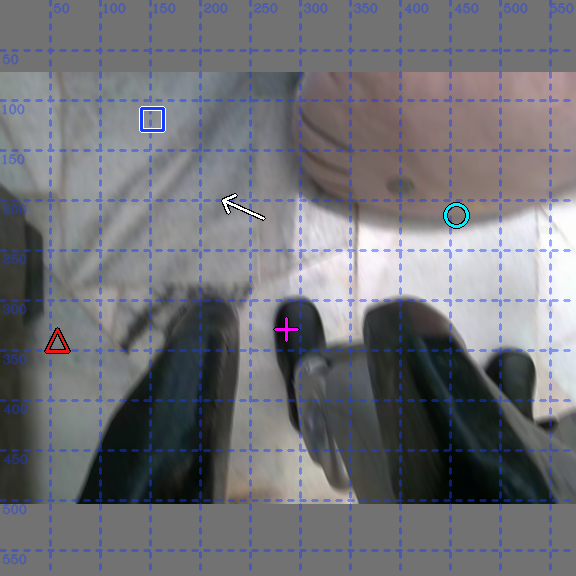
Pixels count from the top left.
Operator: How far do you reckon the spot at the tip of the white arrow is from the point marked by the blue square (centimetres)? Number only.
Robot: 16.0
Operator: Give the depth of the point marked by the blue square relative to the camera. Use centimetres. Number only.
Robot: 64.0
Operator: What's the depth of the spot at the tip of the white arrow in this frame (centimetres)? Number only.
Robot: 64.2
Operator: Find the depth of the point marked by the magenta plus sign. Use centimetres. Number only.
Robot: 61.5
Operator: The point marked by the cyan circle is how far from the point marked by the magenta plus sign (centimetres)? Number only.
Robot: 27.3
